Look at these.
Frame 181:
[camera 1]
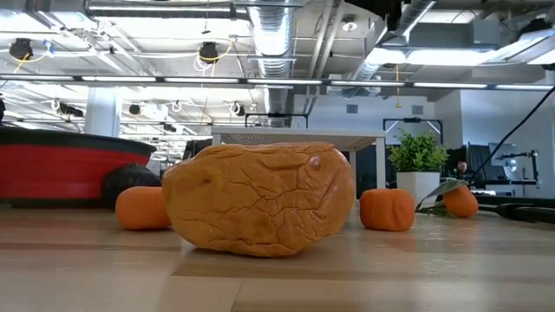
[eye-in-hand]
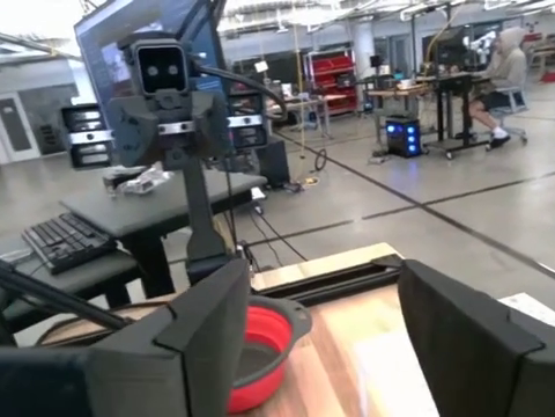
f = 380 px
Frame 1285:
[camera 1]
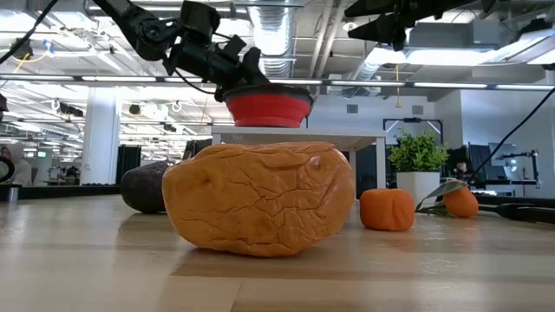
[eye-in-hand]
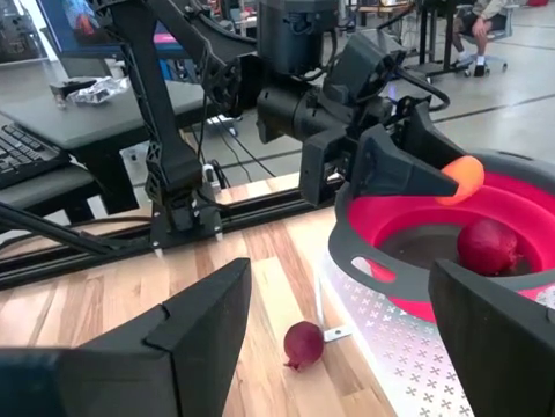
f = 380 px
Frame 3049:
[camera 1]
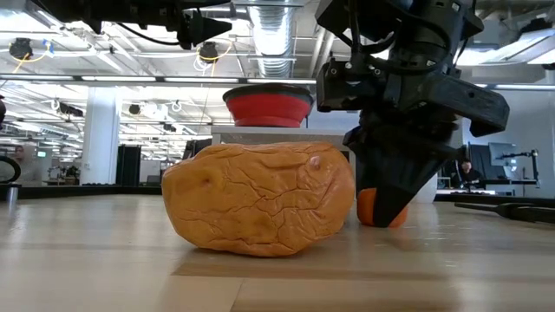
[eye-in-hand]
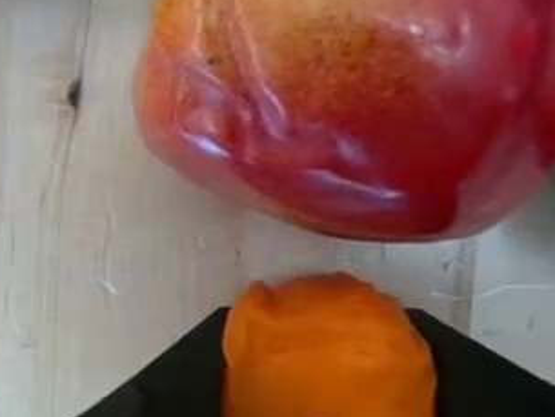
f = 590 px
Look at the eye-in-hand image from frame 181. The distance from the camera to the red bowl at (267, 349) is 0.6 metres.
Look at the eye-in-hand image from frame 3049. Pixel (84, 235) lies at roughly 0.1 metres from the camera.
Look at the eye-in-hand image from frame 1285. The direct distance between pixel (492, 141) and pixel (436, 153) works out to 3.0 metres.
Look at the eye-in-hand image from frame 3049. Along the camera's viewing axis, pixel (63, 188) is 0.1 metres out.
